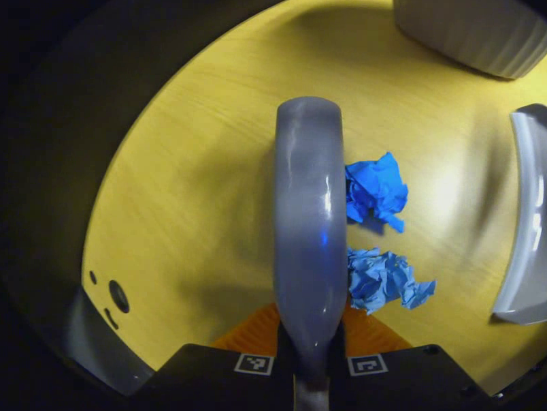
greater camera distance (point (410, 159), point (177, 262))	point (177, 262)
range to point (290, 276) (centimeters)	10.0
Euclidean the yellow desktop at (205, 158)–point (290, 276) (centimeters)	14.0
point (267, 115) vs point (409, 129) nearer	point (409, 129)
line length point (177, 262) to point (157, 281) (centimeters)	4.4
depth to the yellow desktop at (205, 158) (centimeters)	18.5
